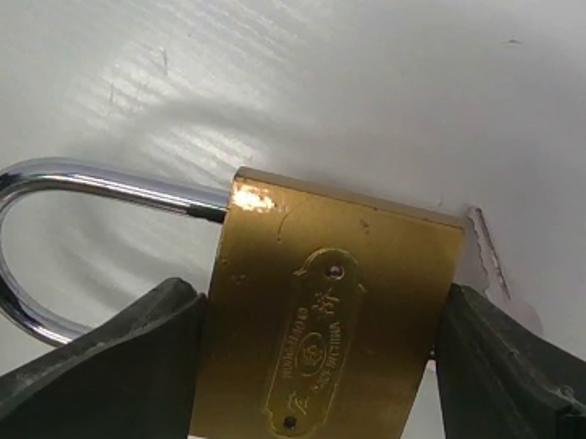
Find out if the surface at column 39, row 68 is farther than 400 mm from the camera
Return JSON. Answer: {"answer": false}
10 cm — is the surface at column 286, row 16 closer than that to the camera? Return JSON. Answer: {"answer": false}
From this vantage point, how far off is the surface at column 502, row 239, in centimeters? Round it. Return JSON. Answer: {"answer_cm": 18}
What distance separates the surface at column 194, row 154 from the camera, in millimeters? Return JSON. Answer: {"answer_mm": 179}
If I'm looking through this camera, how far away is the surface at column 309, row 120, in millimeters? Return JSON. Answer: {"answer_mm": 172}
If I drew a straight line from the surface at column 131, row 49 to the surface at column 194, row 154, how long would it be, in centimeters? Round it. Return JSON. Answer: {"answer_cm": 3}
